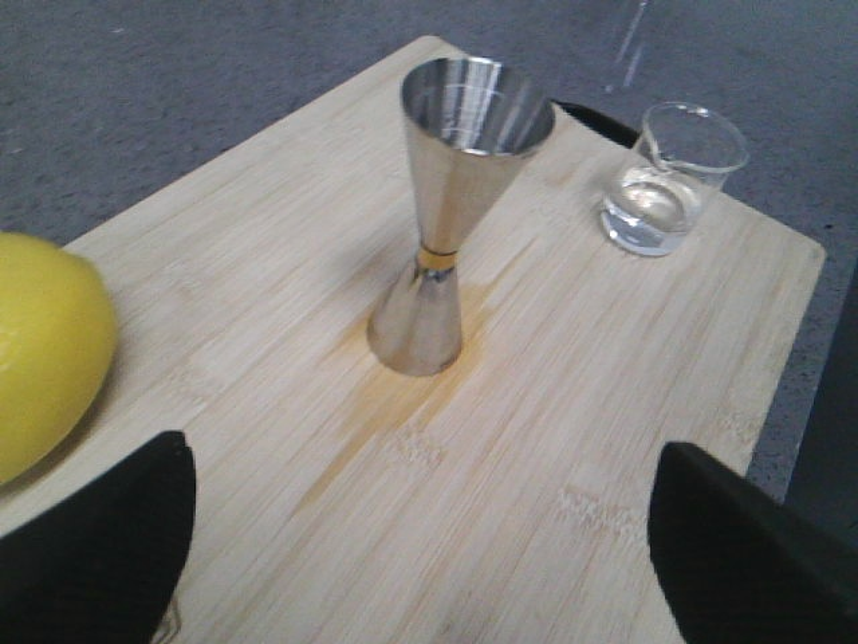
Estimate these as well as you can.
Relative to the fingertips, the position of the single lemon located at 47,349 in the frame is higher.
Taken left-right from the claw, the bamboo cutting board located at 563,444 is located 2.1 inches right.
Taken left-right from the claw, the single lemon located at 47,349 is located 4.2 inches left.
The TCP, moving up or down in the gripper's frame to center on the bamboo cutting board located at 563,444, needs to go 2.8 inches down.
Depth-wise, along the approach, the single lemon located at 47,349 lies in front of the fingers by 3.0 inches.
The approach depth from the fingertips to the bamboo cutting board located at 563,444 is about 4.8 inches.
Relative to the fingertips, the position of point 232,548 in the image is lower.
